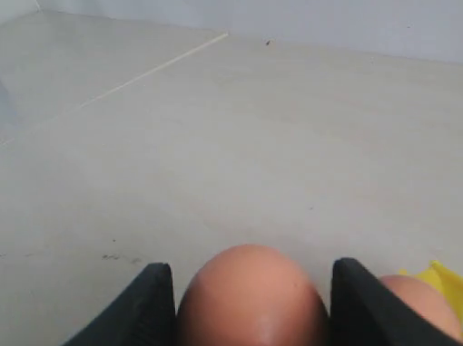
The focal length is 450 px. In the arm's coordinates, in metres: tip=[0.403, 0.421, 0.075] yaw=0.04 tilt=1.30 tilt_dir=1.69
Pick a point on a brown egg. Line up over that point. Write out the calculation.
Brown egg: pixel (255, 321)
Spot straight below the gripper: (251, 294)
Gap right in the picture ≈ 0.002 m
Gap up in the picture ≈ -0.015 m
Picture right, in the arm's axes = (cos(yaw), sin(yaw)) = (cos(0.04), sin(0.04)) = (0.999, 0.040)
Picture up, in the arm's axes = (-sin(yaw), cos(yaw)) = (-0.040, 0.999)
Move = gap right × picture right + gap up × picture up = 0.002 × (0.999, 0.040) + (-0.015) × (-0.040, 0.999) = (0.003, -0.015) m
Target = tip + move = (0.403, 0.421) + (0.003, -0.015) = (0.406, 0.406) m
Distance to move = √(0.003² + (-0.015)²) = 0.015 m
Lined up to begin with (within 0.02 m)? 0.015 < 0.02, so yes
